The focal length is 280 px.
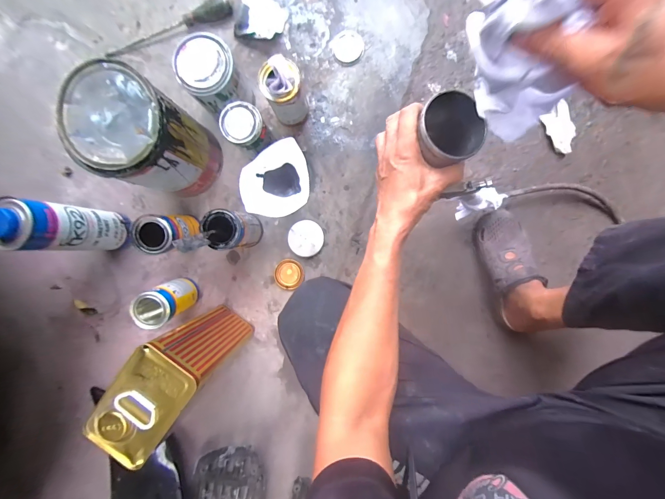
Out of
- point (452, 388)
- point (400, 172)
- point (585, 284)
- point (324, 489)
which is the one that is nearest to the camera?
point (324, 489)

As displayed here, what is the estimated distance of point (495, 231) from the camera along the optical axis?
591 millimetres

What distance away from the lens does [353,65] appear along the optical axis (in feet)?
1.975

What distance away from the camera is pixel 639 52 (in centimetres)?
19.1

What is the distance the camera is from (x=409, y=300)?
642mm

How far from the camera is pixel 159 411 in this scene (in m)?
0.408

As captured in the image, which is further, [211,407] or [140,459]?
[211,407]

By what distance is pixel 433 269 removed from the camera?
2.111 ft

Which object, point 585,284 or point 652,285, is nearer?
point 652,285

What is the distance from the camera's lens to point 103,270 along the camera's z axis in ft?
2.061

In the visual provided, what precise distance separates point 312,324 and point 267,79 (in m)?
0.403

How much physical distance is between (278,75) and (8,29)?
0.661 metres

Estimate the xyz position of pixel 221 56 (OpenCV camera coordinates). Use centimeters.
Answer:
(-19.2, -33.3, 48.8)

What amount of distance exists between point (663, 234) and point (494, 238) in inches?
9.58

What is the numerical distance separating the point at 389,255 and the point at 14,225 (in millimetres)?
577

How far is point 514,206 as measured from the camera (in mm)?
595

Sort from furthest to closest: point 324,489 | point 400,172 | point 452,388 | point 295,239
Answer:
point 295,239, point 452,388, point 400,172, point 324,489

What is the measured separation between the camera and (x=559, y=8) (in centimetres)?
20.4

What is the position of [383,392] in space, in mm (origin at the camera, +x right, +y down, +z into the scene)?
(58, 160, 317)

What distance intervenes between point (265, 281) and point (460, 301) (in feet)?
1.450

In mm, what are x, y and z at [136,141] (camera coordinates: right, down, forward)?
(-292, -162, 422)

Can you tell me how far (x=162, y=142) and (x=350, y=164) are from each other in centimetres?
35.1

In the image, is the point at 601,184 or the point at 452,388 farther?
the point at 601,184
